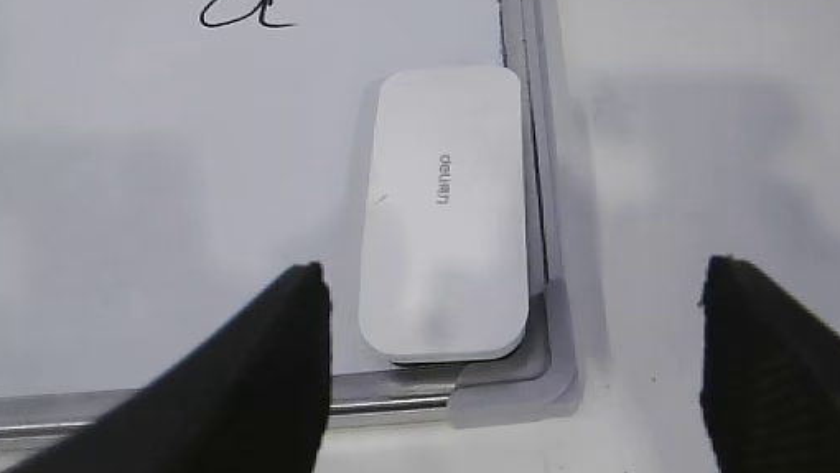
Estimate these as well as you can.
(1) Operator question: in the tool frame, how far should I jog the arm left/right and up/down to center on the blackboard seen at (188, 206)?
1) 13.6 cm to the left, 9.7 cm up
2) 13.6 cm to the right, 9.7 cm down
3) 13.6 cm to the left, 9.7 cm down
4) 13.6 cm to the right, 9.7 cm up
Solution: 3
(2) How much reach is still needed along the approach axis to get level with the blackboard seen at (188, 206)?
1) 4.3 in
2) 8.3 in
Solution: 2
